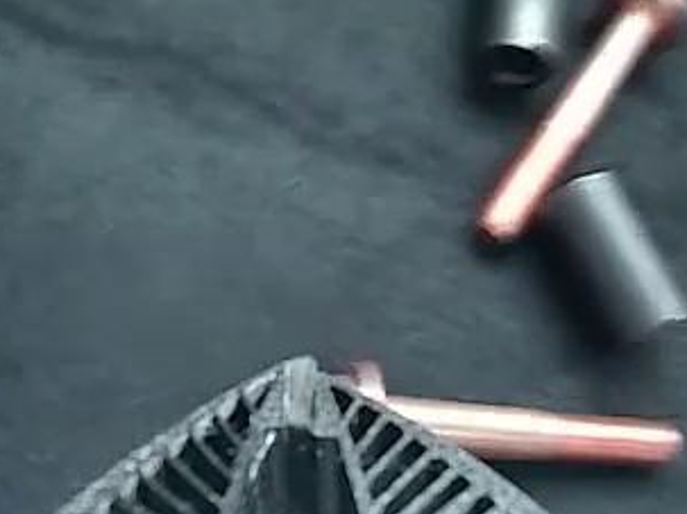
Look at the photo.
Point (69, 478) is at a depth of 7 inches.
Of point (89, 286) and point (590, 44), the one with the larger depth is point (590, 44).
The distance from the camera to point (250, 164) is 8 inches.
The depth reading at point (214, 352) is 7 inches.
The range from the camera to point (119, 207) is 8 inches.
